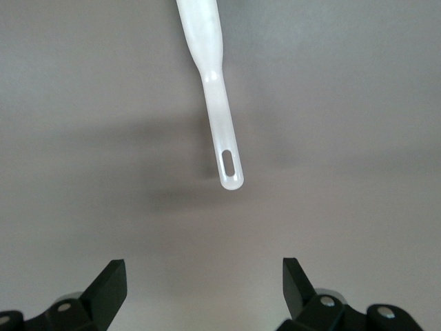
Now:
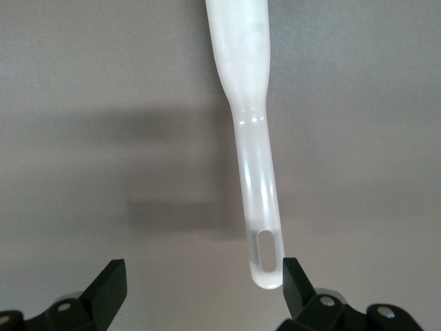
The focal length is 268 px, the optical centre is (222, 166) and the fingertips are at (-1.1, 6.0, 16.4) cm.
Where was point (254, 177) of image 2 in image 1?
[219, 118]
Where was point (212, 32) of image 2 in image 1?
[183, 24]
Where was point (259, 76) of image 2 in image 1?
[217, 51]
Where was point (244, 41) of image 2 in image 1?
[203, 28]
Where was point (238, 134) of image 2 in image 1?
[205, 90]
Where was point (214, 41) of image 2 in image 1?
[185, 30]
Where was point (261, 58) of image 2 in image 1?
[216, 37]
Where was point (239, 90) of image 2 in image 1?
[204, 61]
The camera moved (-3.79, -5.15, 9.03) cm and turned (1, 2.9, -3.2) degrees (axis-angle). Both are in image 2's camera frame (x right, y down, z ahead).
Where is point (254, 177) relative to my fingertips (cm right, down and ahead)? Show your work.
In image 1: (219, 118)
Lens distortion: small
Corrected for the turn = (219, 118) rotated by (-1, -2.9, 3.2) degrees = (208, 122)
Shift in y = 122 − 177 = -55 px
Pixels from centre = 122 − 166 = -44 px
Depth = (focal length × move down − pixels from centre × move ahead) / shift = (268 × (-5.15) − (-44) × 9.03) / (-55) = (-1380.2 − (-397.32)) / (-55) = -982.88 / (-55) = 17.9 cm
Right of the camera = (x − centre x) × depth / focal length = (254 − 222) × 17.9 / 268 = 2.1 cm
Down from the camera = (y − centre y) × depth / focal length = (177 − 166) × 17.9 / 268 = 0.7 cm
From the fingertips = (right, down, depth) − fingertips = (2.1, 0.7, 17.9) − (-1.1, 6.0, 16.4) = (3.2, -5.3, 1.5) cm
Between the fingers? no
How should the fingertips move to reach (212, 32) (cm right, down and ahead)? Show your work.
In image 1: (183, 24)
Lens distortion: small
Corrected for the turn = (183, 24) rotated by (-1, -2.9, 3.2) degrees = (177, 27)
Shift in x = 177 − 212 = -35 px
Pixels from centre = 177 − 222 = -45 px
Depth = (focal length × move right − pixels from centre × move ahead) / shift = (268 × (-3.79) − (-45) × 9.03) / (-35) = (-1015.72 − (-406.35)) / (-35) = -609.37 / (-35) = 17.4 cm
Right of the camera ≈ -0.6 cm
Down from the camera ≈ -8.8 cm
From the fingertips = (right, down, depth) − fingertips = (-0.6, -8.8, 17.4) − (-1.1, 6.0, 16.4) = (0.5, -14.8, 1.0) cm
Between the fingers? no
